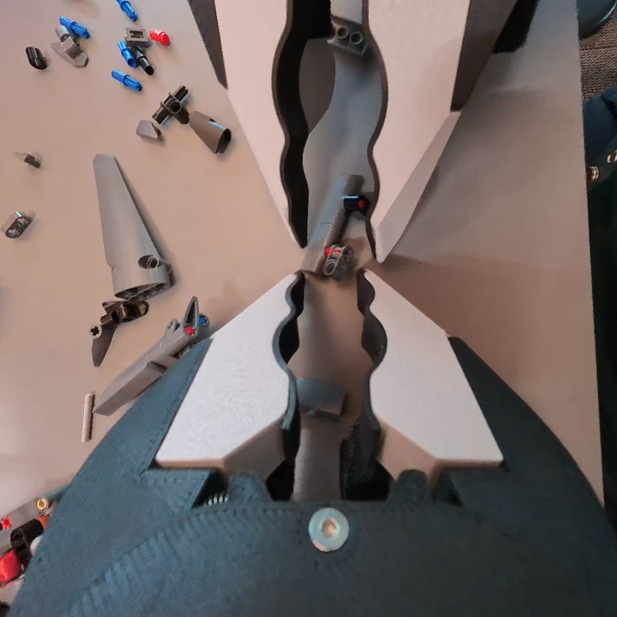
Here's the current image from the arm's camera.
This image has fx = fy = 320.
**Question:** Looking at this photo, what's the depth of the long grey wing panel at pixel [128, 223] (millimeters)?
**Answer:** 170 millimeters

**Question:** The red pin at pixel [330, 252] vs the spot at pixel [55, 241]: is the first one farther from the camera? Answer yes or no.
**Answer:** No

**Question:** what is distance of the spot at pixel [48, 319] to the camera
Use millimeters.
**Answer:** 185 millimeters

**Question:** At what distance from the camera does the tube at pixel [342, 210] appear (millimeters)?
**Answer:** 152 millimeters

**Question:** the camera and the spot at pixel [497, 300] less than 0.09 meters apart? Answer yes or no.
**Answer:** No

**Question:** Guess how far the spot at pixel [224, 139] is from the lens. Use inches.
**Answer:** 6.6 inches

